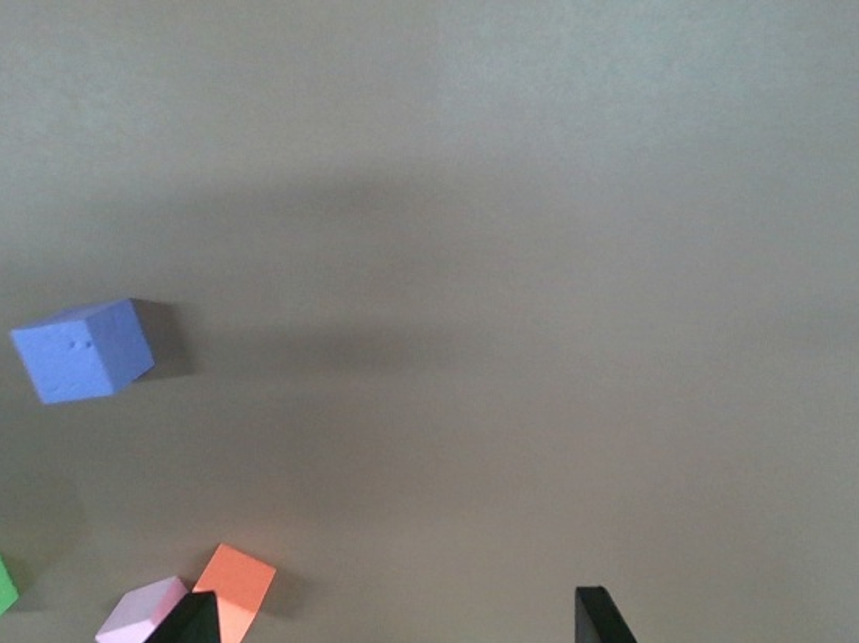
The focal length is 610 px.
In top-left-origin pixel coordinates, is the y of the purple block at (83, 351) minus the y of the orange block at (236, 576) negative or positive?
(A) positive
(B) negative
(B)
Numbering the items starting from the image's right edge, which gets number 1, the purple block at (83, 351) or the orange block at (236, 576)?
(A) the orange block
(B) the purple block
(A)
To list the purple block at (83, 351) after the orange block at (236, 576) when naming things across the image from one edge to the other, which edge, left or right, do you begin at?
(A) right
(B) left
(A)
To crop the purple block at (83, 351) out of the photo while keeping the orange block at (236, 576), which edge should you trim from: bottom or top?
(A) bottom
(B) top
(B)
